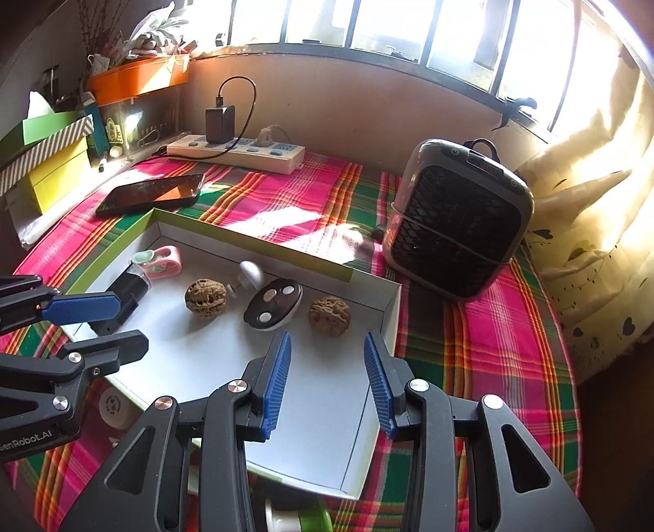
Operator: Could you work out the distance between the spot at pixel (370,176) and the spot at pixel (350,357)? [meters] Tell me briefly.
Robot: roughly 0.329 m
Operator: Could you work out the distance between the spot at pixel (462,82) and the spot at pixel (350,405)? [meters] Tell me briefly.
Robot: roughly 0.491 m
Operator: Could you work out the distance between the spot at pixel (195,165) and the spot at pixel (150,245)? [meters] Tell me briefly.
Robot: roughly 0.217 m
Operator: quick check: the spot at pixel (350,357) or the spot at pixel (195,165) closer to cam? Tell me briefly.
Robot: Should be the spot at pixel (350,357).
